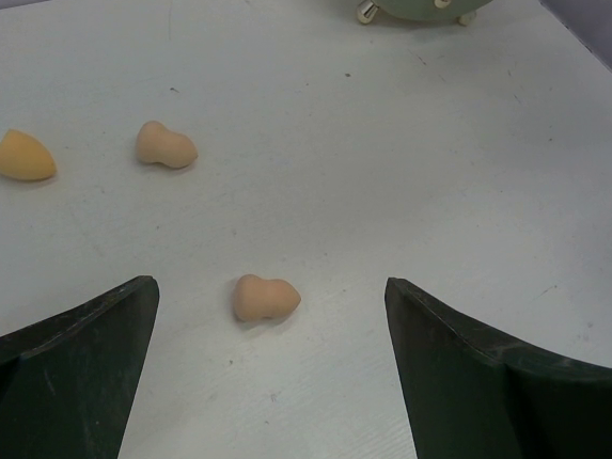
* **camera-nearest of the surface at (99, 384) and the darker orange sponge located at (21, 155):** the surface at (99, 384)
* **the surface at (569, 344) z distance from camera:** 42 cm
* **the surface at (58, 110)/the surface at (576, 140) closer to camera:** the surface at (58, 110)
